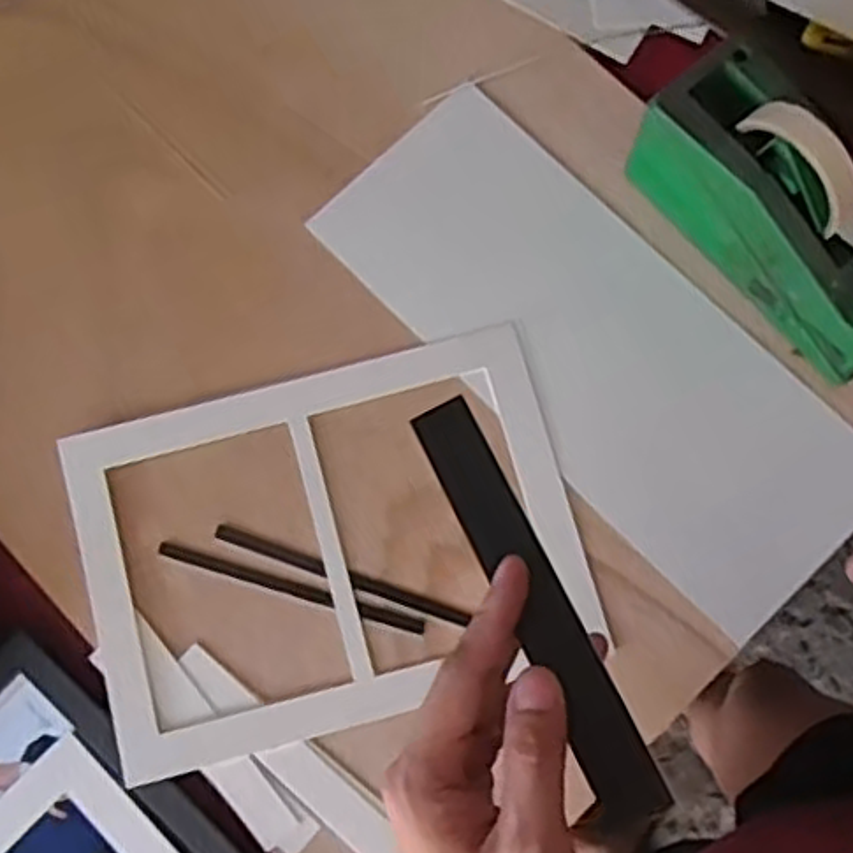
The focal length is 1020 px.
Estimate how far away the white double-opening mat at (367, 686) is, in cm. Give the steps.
Edge pixels: (90, 610), (564, 487)
Physical size ≈ 30.9 cm
Size in the image = √((564 - 90)² + (610 - 487)²) = 490 px
Depth = focal length · physical size / size in the image = 1020 · 30.9 / 490 = 64.3 cm
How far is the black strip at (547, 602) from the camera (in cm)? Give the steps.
Edge pixels: (442, 404), (642, 818)
Physical size ≈ 17.5 cm
Size in the image = √((642 - 442)² + (818 - 404)²) = 460 px
Depth = focal length · physical size / size in the image = 1020 · 17.5 / 460 = 38.8 cm
